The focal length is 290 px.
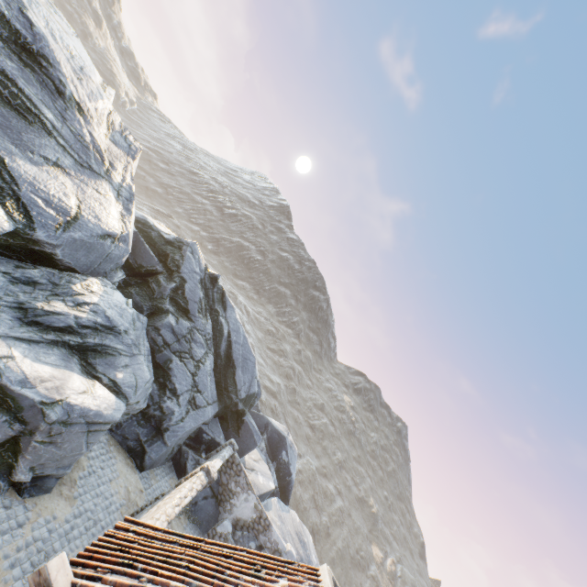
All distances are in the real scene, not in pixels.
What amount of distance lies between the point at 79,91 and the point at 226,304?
13.3 metres

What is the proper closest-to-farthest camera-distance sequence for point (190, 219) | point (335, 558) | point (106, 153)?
1. point (106, 153)
2. point (335, 558)
3. point (190, 219)

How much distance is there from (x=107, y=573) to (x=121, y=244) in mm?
11071

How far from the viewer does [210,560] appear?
541 centimetres

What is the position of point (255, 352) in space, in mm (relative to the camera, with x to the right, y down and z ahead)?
(-7372, 11458, 56844)

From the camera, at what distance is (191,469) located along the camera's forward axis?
627 inches

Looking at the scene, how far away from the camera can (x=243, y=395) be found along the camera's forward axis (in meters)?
20.1

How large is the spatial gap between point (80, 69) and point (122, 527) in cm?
1651

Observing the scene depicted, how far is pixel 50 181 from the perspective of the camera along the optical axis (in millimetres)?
9602

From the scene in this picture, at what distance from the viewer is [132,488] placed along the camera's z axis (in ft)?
39.2

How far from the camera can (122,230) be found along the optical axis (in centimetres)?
1223

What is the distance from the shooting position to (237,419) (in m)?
19.6

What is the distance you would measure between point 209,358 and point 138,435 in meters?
5.47

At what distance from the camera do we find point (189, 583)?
15.5 ft

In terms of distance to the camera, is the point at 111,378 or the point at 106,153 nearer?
the point at 111,378

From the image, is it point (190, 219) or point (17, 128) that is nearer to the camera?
point (17, 128)

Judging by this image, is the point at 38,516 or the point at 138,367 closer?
the point at 38,516

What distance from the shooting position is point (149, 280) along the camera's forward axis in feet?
55.9

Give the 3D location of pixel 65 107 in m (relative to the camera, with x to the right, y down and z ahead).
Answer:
(-8.44, -6.88, 10.87)

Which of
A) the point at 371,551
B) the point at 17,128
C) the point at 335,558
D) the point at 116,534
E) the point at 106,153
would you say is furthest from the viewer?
the point at 371,551

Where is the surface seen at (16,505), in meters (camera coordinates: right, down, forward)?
(-6.99, 5.35, 7.39)

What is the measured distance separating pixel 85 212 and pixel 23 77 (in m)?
4.30

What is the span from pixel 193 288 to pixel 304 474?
40967mm
